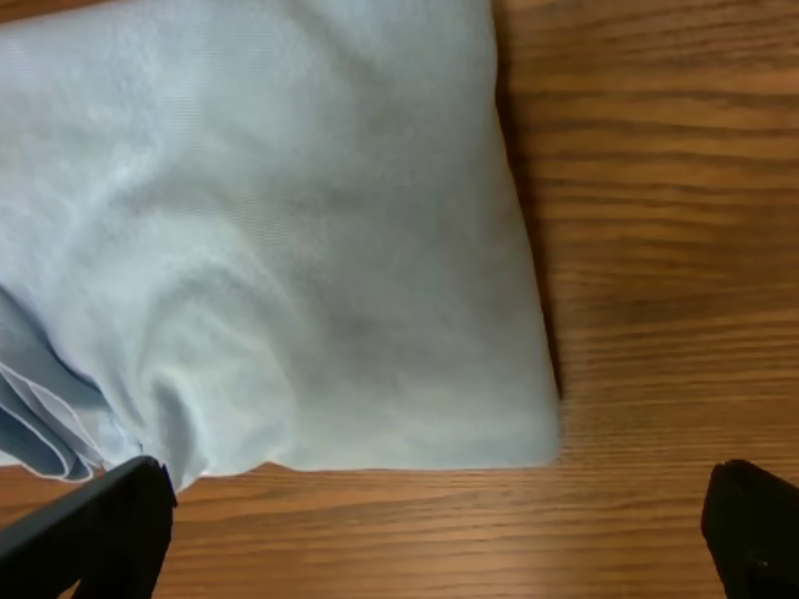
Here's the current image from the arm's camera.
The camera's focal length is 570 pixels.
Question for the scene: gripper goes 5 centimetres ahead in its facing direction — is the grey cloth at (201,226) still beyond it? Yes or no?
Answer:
yes
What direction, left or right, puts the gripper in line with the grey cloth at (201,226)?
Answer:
The grey cloth at (201,226)? left.
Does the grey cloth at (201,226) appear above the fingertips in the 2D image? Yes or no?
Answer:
Yes.
